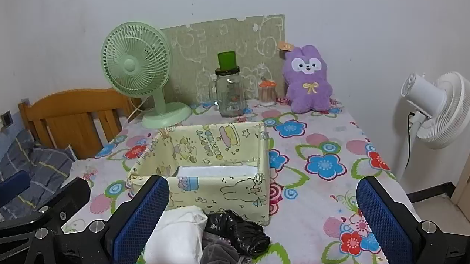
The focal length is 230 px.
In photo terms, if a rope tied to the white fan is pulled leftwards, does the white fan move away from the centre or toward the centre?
toward the centre
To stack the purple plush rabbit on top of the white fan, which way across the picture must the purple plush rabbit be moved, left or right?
right
